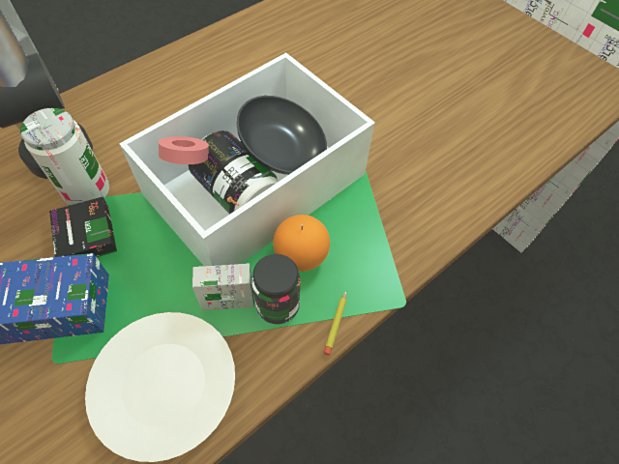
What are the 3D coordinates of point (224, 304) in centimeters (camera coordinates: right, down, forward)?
(-11.5, 9.9, 64.8)

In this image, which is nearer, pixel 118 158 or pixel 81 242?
pixel 81 242

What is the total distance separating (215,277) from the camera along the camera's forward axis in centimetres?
60.0

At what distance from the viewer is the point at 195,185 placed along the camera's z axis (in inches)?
30.23

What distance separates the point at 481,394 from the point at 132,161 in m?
1.047

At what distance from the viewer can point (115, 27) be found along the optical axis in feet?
6.520

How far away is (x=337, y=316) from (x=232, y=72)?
53.4 cm

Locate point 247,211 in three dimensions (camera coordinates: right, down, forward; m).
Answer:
(-0.080, -0.027, 0.609)

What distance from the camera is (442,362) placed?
1.285 m

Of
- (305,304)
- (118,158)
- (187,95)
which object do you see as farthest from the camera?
(187,95)

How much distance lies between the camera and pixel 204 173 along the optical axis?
0.696 m

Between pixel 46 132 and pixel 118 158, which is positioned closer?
pixel 46 132

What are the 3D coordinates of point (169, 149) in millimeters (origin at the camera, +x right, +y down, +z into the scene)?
(-186, -110, 634)

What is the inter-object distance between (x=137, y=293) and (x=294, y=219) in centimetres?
24.4

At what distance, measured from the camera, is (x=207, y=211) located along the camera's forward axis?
74.2cm

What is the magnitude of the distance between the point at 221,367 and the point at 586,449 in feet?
3.446

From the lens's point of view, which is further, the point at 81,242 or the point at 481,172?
the point at 481,172

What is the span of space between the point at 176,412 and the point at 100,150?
1.521ft

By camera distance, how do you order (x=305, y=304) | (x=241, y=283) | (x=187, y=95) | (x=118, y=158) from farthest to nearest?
1. (x=187, y=95)
2. (x=118, y=158)
3. (x=305, y=304)
4. (x=241, y=283)

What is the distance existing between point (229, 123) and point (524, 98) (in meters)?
0.557

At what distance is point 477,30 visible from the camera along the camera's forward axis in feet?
3.298

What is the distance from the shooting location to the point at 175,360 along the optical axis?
0.618 meters

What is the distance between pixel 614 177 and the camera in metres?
1.639
